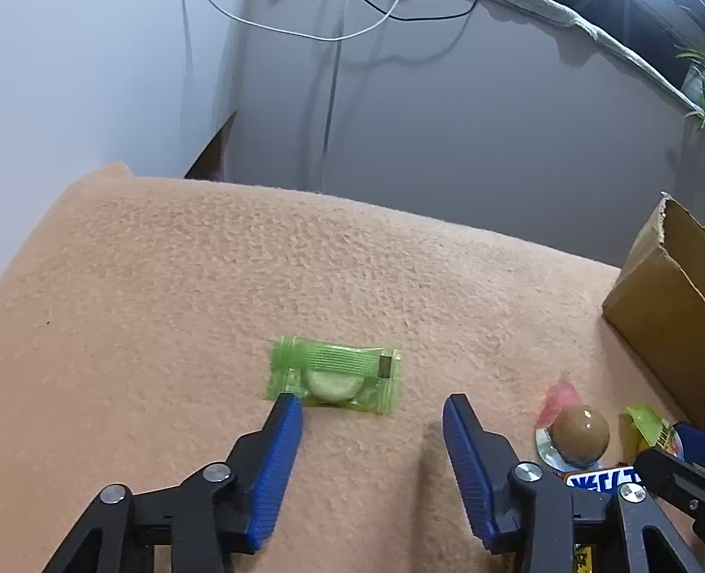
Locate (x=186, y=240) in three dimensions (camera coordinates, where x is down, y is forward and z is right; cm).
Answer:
(-2.2, 15.7, -7.8)

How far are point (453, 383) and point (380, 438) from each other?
3.9 cm

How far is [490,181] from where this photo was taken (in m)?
0.61

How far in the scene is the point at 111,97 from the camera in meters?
0.20

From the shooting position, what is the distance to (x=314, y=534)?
0.09 meters

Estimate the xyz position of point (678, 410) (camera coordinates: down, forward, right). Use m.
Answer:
(0.076, 0.153, 0.208)

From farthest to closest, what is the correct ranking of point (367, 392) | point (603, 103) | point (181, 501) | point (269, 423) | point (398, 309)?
point (603, 103), point (398, 309), point (367, 392), point (269, 423), point (181, 501)

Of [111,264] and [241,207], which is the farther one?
[241,207]

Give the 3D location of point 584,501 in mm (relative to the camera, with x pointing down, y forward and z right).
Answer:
(49, 61, 54)

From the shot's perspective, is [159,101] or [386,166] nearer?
[159,101]

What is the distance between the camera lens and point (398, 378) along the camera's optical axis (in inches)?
5.29

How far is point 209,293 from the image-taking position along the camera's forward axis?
0.14m

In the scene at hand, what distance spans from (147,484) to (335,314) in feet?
0.32

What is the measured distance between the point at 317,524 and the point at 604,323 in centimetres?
19.5

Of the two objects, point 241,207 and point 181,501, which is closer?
point 181,501

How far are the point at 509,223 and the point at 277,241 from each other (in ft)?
2.06

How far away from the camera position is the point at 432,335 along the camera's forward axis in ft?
0.50

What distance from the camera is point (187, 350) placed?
12.3 cm

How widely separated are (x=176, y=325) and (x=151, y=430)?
0.139 ft

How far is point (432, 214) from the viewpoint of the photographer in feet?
2.21

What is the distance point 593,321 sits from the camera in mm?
183

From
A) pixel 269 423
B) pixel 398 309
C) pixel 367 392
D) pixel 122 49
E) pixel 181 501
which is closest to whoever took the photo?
pixel 181 501

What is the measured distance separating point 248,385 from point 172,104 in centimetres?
32.0
